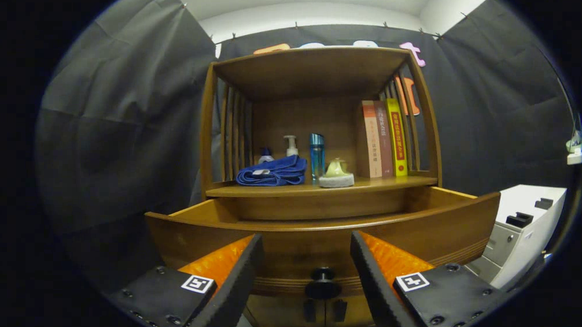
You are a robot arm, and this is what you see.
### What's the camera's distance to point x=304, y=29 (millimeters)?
~1257 mm

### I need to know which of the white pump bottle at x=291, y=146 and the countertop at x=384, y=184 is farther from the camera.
The white pump bottle

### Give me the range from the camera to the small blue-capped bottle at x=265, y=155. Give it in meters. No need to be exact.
~0.78 m

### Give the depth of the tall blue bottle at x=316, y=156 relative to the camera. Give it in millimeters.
~728 mm

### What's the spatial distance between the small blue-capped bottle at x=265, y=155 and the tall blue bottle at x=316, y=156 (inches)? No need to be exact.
~8 in

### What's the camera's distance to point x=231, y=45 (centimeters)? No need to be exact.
~137 cm

